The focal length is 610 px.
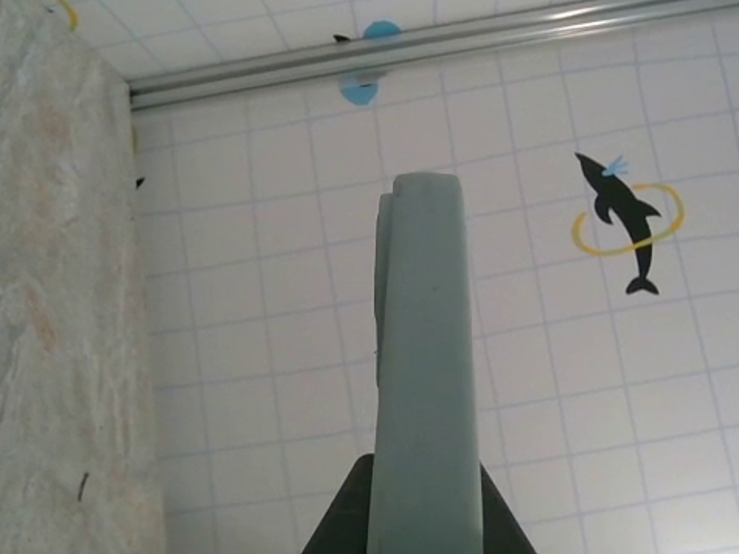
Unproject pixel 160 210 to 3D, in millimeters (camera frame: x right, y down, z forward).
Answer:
(-258, -83, 771)

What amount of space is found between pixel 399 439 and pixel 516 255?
2.211 ft

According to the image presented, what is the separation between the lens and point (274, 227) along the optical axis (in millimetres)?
753

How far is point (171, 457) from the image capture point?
724 millimetres

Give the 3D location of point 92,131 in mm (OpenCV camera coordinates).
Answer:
(-279, -147, 628)

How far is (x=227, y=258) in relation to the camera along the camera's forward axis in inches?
29.67

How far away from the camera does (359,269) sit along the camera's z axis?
735 mm

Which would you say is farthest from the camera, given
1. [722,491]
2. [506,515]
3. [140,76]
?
[140,76]

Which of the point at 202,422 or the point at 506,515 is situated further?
the point at 202,422

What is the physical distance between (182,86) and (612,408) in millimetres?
644

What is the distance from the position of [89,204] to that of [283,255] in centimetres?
22.6

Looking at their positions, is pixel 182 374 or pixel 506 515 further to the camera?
pixel 182 374

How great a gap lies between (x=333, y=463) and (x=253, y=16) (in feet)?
1.67

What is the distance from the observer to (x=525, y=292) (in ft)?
2.33

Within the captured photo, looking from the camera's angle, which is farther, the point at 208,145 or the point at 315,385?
the point at 208,145

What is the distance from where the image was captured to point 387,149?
752 millimetres

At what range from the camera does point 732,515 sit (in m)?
0.65

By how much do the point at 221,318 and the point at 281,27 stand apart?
0.35m

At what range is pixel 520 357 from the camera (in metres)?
0.70

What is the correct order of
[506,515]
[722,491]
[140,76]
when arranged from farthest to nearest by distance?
[140,76]
[722,491]
[506,515]

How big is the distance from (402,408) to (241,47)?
0.74 meters

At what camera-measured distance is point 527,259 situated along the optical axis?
2.346ft

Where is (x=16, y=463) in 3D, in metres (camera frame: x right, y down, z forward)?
(-0.250, 0.132, 0.443)
